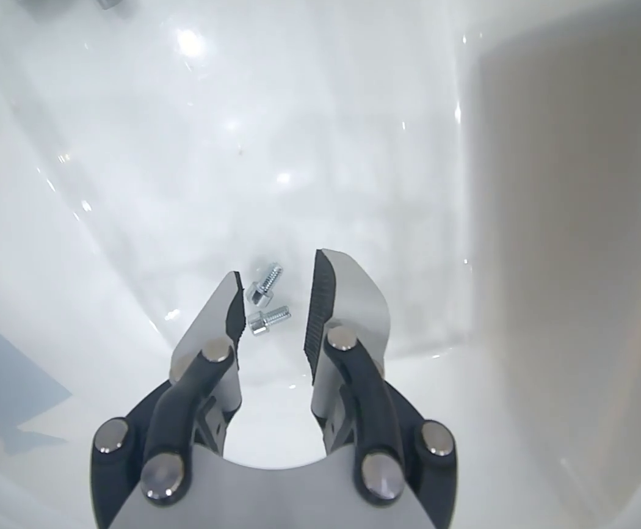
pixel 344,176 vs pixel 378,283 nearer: pixel 344,176
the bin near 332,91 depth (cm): 11
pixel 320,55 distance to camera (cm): 10
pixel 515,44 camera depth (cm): 10
